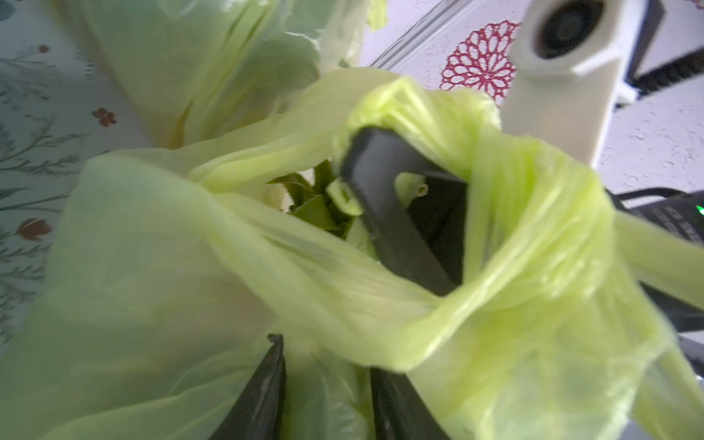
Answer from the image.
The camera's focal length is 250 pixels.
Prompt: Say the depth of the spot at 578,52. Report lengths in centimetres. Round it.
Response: 10 cm

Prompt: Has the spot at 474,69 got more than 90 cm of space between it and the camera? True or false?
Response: False

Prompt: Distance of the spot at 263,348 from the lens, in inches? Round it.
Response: 4 in

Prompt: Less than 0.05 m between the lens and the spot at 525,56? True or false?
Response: False

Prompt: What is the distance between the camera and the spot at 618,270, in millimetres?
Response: 64 mm

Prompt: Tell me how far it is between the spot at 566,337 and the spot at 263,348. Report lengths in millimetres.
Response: 93 mm

